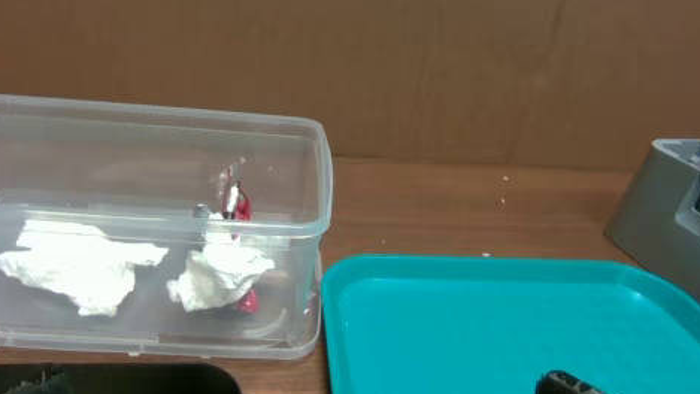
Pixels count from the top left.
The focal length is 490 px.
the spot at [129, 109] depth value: 0.397 m
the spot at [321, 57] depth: 0.564 m
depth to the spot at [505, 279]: 0.422 m
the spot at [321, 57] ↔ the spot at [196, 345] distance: 0.372 m
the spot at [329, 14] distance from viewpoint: 0.542 m
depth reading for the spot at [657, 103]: 0.654 m
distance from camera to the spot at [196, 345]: 0.303 m
